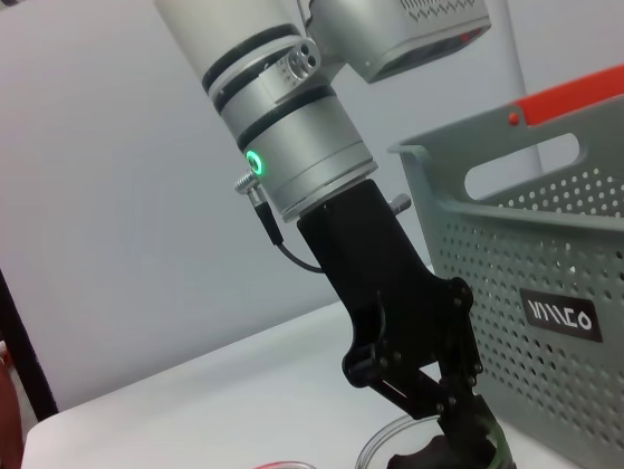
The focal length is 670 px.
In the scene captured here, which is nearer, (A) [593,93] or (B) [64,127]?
(A) [593,93]

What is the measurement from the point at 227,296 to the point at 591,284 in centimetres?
53.1

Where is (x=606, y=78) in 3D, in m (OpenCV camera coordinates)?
(0.236, -0.125, 0.540)

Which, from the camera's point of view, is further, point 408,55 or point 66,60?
point 66,60

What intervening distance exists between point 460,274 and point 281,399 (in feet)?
0.779

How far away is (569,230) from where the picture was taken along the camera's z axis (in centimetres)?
30.8

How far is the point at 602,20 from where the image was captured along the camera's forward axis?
67.4 centimetres

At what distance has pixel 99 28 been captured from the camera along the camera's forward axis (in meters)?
0.713

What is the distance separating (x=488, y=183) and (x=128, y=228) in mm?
439

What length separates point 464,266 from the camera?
0.425 m

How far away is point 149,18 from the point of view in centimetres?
72.3

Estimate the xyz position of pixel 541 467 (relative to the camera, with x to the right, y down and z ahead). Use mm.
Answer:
(136, 138, 400)

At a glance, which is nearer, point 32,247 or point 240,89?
point 240,89

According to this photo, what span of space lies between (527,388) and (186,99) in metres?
0.494

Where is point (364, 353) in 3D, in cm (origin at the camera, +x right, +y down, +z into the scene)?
(2.7, 6.1, 34.5)

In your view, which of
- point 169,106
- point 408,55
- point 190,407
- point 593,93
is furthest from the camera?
point 169,106

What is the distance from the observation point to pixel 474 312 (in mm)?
435

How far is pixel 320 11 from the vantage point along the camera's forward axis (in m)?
0.336

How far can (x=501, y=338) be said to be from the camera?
1.357 feet

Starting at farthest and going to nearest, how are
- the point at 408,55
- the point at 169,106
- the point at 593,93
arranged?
the point at 169,106 → the point at 593,93 → the point at 408,55

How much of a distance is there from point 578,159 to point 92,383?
0.564 metres

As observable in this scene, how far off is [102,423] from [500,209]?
47.8 centimetres

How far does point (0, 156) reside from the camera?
2.339ft
